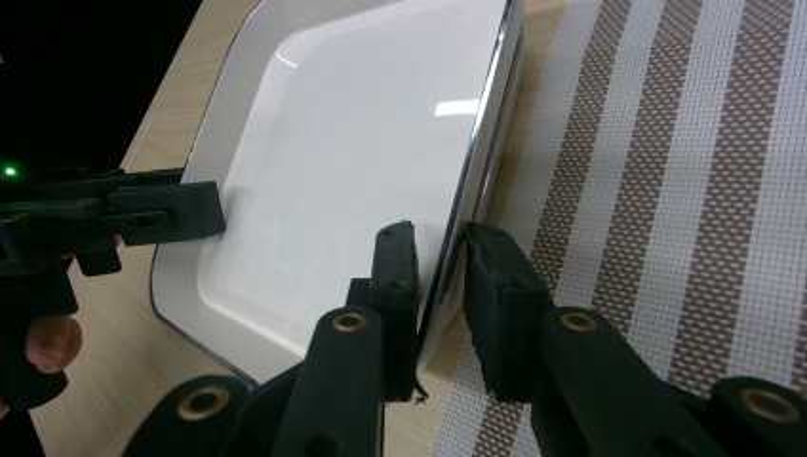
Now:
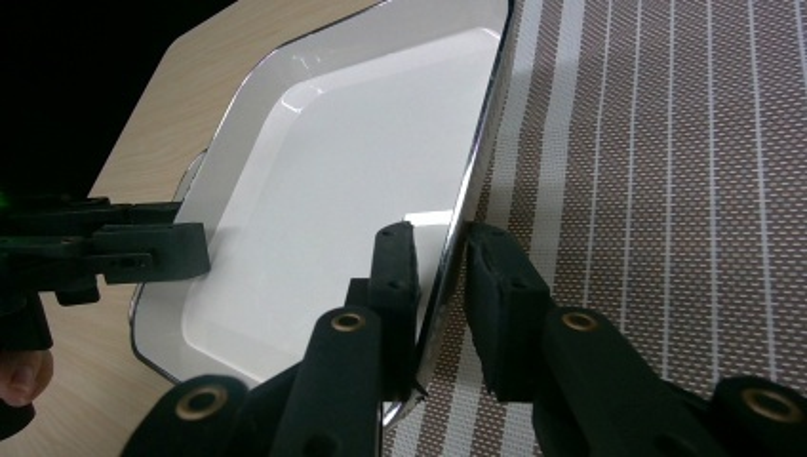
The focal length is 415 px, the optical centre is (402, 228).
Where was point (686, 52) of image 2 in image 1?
out of view
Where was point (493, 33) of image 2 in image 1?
out of view
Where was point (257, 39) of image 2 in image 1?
out of view
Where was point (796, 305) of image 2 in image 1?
out of view
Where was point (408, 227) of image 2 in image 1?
moved
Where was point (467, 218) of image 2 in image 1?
on the gripper
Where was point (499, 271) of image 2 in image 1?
on the gripper
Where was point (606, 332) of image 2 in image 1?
on the gripper
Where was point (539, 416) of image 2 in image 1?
on the gripper
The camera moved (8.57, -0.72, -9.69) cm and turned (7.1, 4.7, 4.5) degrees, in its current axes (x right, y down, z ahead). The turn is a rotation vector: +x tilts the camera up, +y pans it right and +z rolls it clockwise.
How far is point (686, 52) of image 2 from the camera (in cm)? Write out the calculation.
In image 1: out of view, so can't triangulate
Depth: about 17.0 cm
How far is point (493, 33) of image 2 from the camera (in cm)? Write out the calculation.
In image 1: out of view, so can't triangulate
Depth: about 15.3 cm
